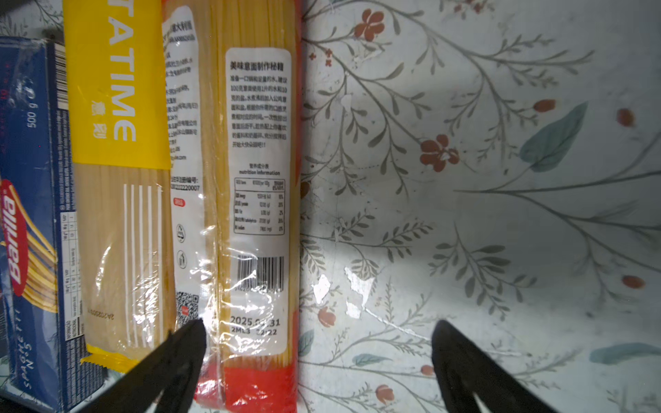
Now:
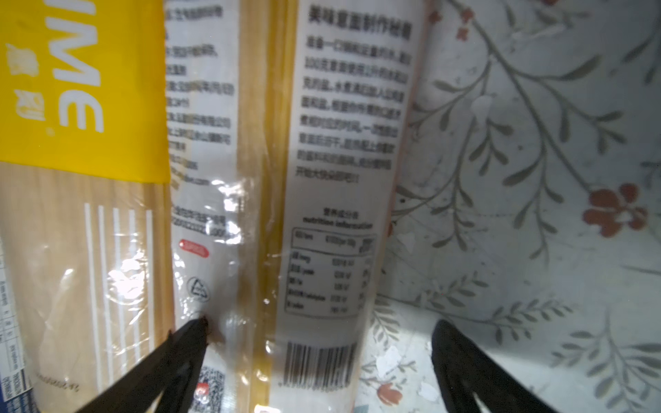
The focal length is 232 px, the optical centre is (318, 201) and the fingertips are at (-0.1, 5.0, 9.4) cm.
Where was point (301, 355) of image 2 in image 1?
[247, 265]
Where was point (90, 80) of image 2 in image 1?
[130, 114]
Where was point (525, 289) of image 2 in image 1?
[398, 217]
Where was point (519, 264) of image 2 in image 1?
[390, 199]
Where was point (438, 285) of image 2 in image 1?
[343, 222]
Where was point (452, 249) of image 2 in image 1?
[347, 194]
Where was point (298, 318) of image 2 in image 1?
[242, 235]
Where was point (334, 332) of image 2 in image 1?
[264, 245]
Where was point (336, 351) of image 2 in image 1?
[268, 260]
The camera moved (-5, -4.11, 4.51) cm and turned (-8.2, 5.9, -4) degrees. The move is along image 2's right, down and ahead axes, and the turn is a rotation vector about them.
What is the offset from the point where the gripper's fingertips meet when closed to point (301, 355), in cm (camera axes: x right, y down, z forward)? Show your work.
In image 1: (247, 265)
Lens distortion: small
With the camera's turn undone = (247, 265) rotated by (8.2, -5.9, 4) degrees = (219, 226)
Parallax in y = 226 − 355 = -129 px
Pixels from centre = 226 − 201 = 25 px
Depth = (focal length × move down − pixels from centre × move ahead) / parallax = (232 × (-4.11) − 25 × 4.51) / (-129) = (-953.52 − 112.75) / (-129) = -1066.27 / (-129) = 8.3 cm
Right of the camera ≈ -0.6 cm
Down from the camera ≈ 5.2 cm
Offset = (right, down, depth) − fingertips = (-0.6, 5.2, 8.3) − (-0.1, 5.0, 9.4) = (-0.5, 0.2, -1.1) cm
Between the fingers? yes
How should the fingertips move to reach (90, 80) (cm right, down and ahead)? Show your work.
In image 1: (130, 114)
Lens distortion: small, but non-square pixels can throw off triangulation
Estimated depth ≈ 7.9 cm
Right of the camera ≈ -7.8 cm
Down from the camera ≈ -3.9 cm
Offset = (right, down, depth) − fingertips = (-7.8, -3.9, 7.9) − (-0.1, 5.0, 9.4) = (-7.7, -8.9, -1.5) cm
Between the fingers? no
